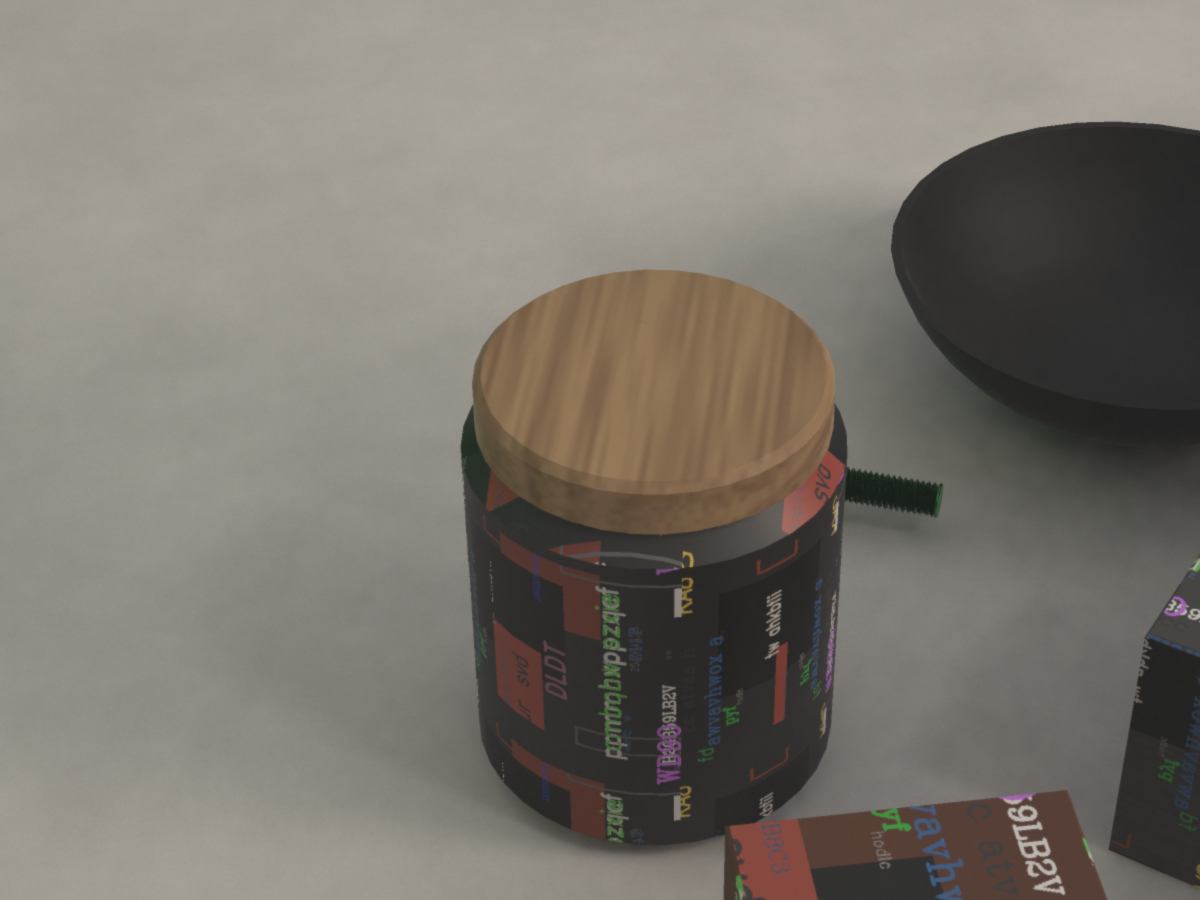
Q: distance from the surface at [420, 185] to the jar located at [654, 553]?
A: The distance is about 31.4 cm.
Q: i need the depth for the jar located at [654, 553]
A: Roughly 52.7 cm from the viewpoint.
Q: Check whether the distance from the camera to the surface at [1125, 315] exceeds 170 cm.
A: no
Q: Give me the depth of the surface at [819, 824].
A: Maybe 50.5 cm.
Q: More than 120 cm between the camera and the surface at [820, 849]?
A: no
Q: I'd like to know the distance between the surface at [1125, 315] and the surface at [820, 849].
A: Around 29.6 cm, point to point.
Q: How far back from the lens is the surface at [819, 418]?
A: Its depth is about 53.5 cm.
Q: How far off is the surface at [1071, 739] from whoever took this picture?
A: Its depth is about 61.5 cm.
